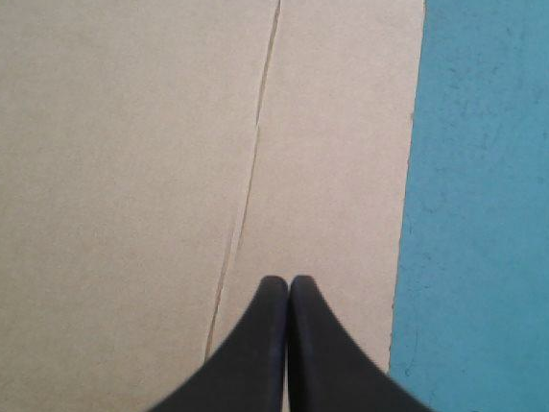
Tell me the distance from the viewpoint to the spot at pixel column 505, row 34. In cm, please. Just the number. 32.6
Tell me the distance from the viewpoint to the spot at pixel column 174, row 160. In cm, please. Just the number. 29.6
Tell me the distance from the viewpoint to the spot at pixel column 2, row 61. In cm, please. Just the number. 30.7
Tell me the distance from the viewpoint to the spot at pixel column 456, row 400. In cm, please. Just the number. 27.1
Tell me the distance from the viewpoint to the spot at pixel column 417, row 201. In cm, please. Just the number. 29.6
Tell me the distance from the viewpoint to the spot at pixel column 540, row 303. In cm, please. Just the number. 28.5
